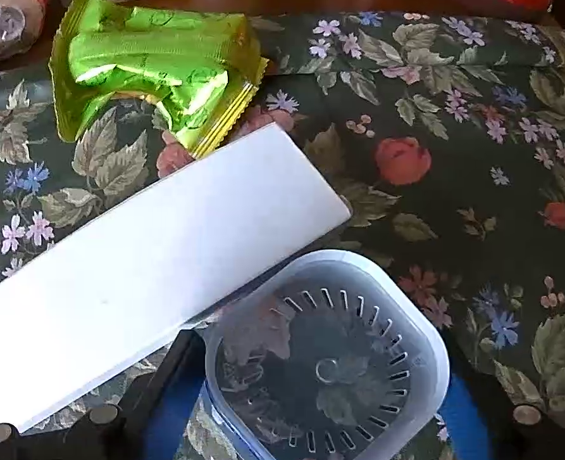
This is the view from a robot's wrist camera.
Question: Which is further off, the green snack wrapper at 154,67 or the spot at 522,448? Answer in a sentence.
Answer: Comparing the spot at 522,448 and the green snack wrapper at 154,67, the more distant object is the green snack wrapper at 154,67.

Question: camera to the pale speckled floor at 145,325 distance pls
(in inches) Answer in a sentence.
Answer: I can't find the pale speckled floor in this picture.

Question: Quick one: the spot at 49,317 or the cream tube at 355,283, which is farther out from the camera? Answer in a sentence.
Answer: I can't see the cream tube here.

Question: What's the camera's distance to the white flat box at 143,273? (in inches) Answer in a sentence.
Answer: The distance between the lens and the white flat box at 143,273 is 4.9 in.

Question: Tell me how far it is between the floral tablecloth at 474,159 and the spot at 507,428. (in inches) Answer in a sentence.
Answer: The segment joining the floral tablecloth at 474,159 and the spot at 507,428 has a length of 5.3 in.

